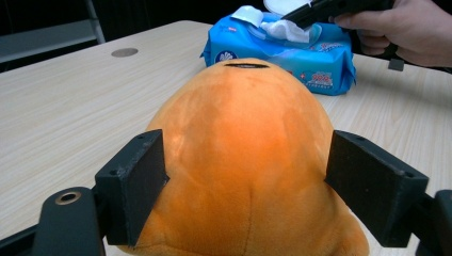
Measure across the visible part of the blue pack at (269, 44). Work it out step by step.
Actual size ≈ 19.9 cm
Endpoints: (209, 29), (353, 66)
Size in the image = sqrt((353 - 209)^2 + (66 - 29)^2) = 149 px
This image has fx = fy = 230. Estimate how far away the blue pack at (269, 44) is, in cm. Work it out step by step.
Distance from the camera = focal length * actual size / size in the image = 230 * 19.9 / 149 = 30.7 cm
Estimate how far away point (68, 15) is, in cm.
165.7
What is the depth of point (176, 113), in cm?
10.3
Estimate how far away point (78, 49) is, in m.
1.812
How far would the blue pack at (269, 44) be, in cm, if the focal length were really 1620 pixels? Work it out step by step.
Distance from the camera = focal length * actual size / size in the image = 1620 * 19.9 / 149 = 216.4 cm
